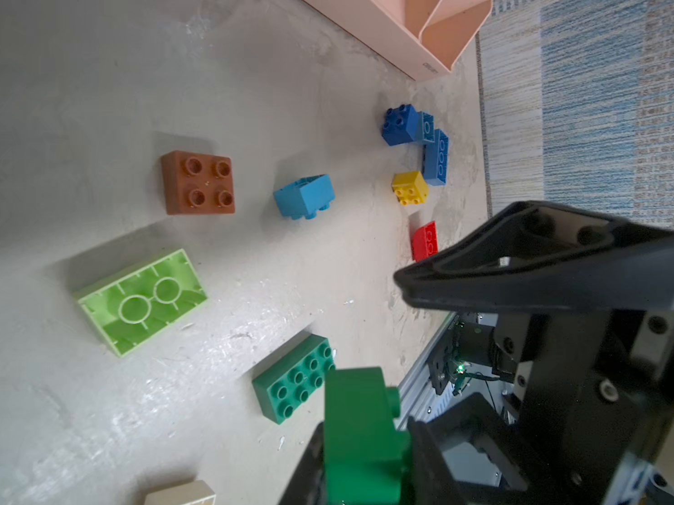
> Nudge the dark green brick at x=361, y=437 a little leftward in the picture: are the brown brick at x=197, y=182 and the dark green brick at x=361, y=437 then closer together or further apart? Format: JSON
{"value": "closer together"}
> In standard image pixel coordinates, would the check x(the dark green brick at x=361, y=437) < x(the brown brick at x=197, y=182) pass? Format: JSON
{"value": "no"}
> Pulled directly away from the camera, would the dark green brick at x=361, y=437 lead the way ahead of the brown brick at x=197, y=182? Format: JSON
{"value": "no"}
